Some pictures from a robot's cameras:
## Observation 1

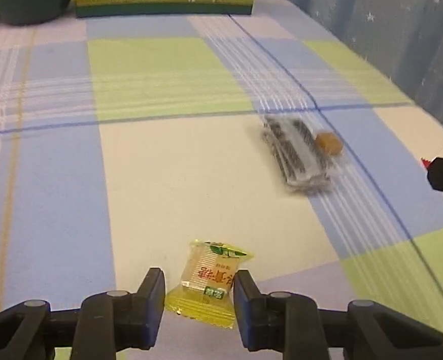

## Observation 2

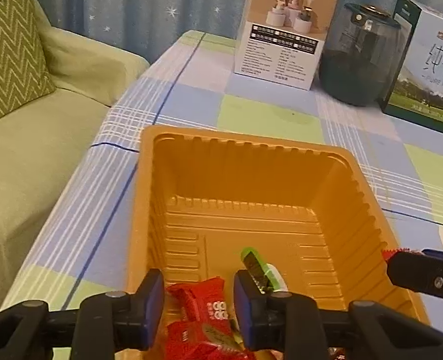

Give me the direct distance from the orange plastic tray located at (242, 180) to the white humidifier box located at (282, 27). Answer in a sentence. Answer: The orange plastic tray located at (242, 180) and the white humidifier box located at (282, 27) sit about 31.6cm from each other.
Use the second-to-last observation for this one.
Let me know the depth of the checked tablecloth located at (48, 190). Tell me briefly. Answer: The checked tablecloth located at (48, 190) sits 25.0cm from the camera.
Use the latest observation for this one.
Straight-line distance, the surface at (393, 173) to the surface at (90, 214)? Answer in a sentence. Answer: A straight line from the surface at (393, 173) to the surface at (90, 214) would be 39.1cm long.
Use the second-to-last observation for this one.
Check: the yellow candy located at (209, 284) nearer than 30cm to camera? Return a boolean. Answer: true
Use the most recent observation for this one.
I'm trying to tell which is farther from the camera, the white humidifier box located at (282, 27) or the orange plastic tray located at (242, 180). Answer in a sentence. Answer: Between the orange plastic tray located at (242, 180) and the white humidifier box located at (282, 27), the one that lies farther from the camera is the white humidifier box.
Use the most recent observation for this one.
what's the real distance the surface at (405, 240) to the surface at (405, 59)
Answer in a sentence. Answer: The actual distance between the surface at (405, 240) and the surface at (405, 59) is close to 33.6cm.
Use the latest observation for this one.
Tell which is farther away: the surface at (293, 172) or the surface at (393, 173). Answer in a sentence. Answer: Measured from the camera, the farther of the surface at (293, 172) and the surface at (393, 173) is the surface at (393, 173).
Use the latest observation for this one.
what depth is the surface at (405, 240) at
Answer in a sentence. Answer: The surface at (405, 240) has a depth from the camera of 39.3cm.
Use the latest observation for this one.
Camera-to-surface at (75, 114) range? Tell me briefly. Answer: The surface at (75, 114) is at a depth of 101.1cm.
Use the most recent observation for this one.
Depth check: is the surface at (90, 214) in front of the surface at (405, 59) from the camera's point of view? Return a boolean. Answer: true
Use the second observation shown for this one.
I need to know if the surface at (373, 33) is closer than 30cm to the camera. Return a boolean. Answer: false
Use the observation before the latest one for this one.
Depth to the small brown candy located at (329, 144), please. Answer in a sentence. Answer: The camera sees the small brown candy located at (329, 144) at a depth of 32.7cm.
